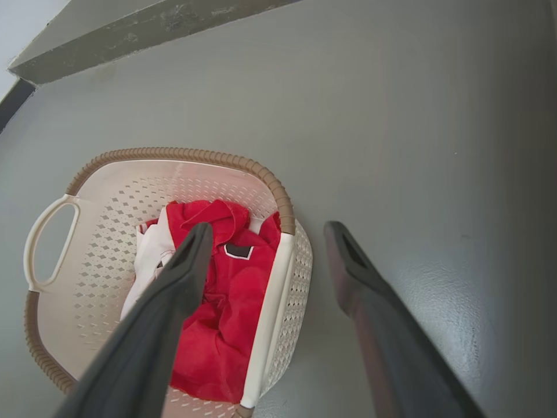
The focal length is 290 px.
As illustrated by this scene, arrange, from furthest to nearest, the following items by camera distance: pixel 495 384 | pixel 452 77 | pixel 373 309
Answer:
pixel 452 77 > pixel 495 384 > pixel 373 309

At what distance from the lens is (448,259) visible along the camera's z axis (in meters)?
0.29

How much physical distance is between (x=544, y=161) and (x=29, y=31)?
1.07 metres

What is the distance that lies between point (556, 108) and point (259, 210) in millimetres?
325

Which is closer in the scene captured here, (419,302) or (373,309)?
(373,309)

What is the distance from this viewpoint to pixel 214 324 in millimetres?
281

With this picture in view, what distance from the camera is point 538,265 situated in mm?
264

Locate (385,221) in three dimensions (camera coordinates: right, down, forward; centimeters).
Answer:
(11.5, 1.3, 31.3)

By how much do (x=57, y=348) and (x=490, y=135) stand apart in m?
0.48

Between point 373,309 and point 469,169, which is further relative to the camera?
point 469,169

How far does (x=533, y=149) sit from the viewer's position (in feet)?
0.96

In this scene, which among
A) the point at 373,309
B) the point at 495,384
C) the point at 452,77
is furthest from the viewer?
the point at 452,77

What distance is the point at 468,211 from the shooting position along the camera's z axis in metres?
0.29

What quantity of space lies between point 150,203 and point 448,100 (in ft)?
1.20

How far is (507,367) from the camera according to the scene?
0.823 feet

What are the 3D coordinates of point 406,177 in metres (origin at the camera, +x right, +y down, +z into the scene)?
(0.139, -0.034, 0.318)

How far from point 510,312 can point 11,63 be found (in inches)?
44.69

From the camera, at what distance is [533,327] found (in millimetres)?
253

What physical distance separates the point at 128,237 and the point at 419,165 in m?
0.35

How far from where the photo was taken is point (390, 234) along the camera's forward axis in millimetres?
308

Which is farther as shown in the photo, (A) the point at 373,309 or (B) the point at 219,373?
(B) the point at 219,373

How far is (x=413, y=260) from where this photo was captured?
0.968 ft

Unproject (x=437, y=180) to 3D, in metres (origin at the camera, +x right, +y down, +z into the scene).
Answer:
(0.167, -0.030, 0.309)
